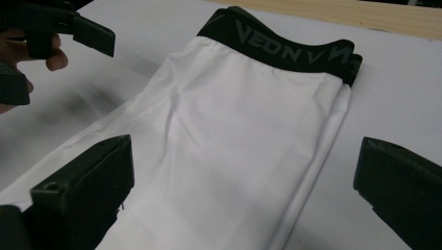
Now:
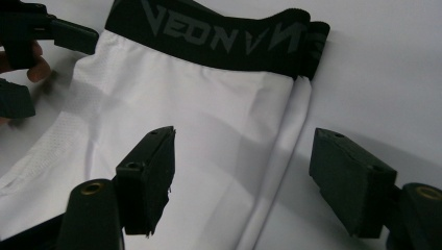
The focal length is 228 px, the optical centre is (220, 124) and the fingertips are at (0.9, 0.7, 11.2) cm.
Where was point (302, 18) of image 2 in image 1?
[351, 46]
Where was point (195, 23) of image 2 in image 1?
[271, 41]
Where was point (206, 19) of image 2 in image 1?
[279, 40]
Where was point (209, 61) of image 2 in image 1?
[280, 65]
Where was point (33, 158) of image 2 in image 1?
[122, 115]
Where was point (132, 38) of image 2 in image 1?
[224, 42]
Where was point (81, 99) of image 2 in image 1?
[166, 80]
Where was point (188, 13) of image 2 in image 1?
[267, 34]
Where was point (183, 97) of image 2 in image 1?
[254, 88]
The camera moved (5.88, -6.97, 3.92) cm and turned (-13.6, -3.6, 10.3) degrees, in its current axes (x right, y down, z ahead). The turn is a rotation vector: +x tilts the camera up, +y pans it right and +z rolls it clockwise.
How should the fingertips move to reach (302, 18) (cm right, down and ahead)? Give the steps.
In image 1: (351, 46)
Lens distortion: small
With the camera's turn undone = (351, 46) rotated by (13.6, 3.6, -10.3) degrees = (366, -55)
Parallax in y = -55 − 18 = -73 px
Pixels from centre = -55 − 124 = -179 px
Depth = (focal length × move down − pixels from centre × move ahead) ÷ parallax = (228 × (-6.97) − (-179) × 3.92) ÷ (-73) = (-1589.16 − (-701.68)) ÷ (-73) = -887.48 ÷ (-73) = 12.2 cm
Right of the camera = (x − centre x) × depth ÷ focal length = (302 − 220) × 12.2 ÷ 228 = 4.4 cm
Down from the camera = (y − centre y) × depth ÷ focal length = (18 − 124) × 12.2 ÷ 228 = -5.7 cm
Offset = (right, down, depth) − fingertips = (4.4, -5.7, 12.2) − (0.9, 0.7, 11.2) = (3.5, -6.4, 1.0) cm
Is that point where the fingertips would close? no
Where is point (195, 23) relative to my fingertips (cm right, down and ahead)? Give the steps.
In image 1: (271, 41)
Lens distortion: small
With the camera's turn undone = (271, 41) rotated by (13.6, 3.6, -10.3) degrees = (271, -40)
Parallax in x = 271 − 195 = 76 px
Pixels from centre = 271 − 220 = 51 px
Depth = (focal length × move right − pixels from centre × move ahead) ÷ parallax = (228 × 5.88 − 51 × 3.92) ÷ 76 = (1340.64 − 199.92) ÷ 76 = 1140.72 ÷ 76 = 15.0 cm
Right of the camera = (x − centre x) × depth ÷ focal length = (195 − 220) × 15.0 ÷ 228 = -1.6 cm
Down from the camera = (y − centre y) × depth ÷ focal length = (23 − 124) × 15.0 ÷ 228 = -6.6 cm
Offset = (right, down, depth) − fingertips = (-1.6, -6.6, 15.0) − (0.9, 0.7, 11.2) = (-2.5, -7.3, 3.8) cm
Is that point where the fingertips would close? no
